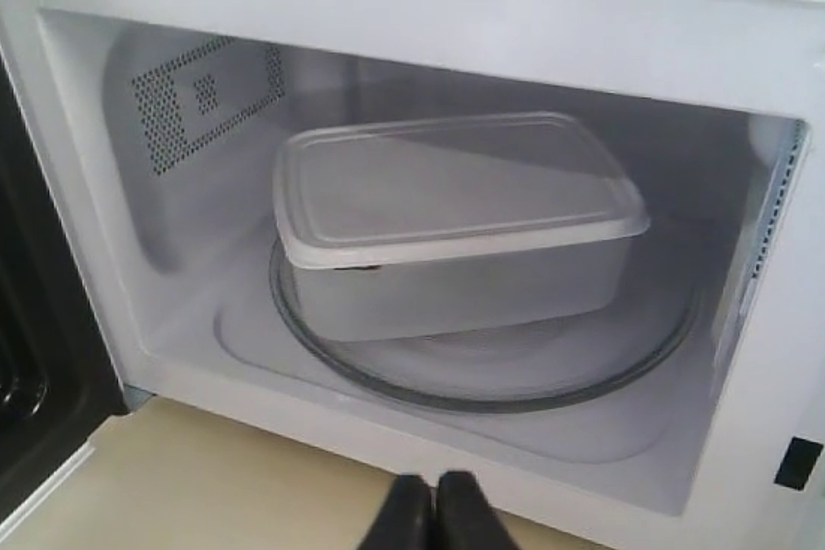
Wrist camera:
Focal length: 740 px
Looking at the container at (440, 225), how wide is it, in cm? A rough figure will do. 19 centimeters or so.
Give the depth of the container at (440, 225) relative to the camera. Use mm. That's 376 millimeters.
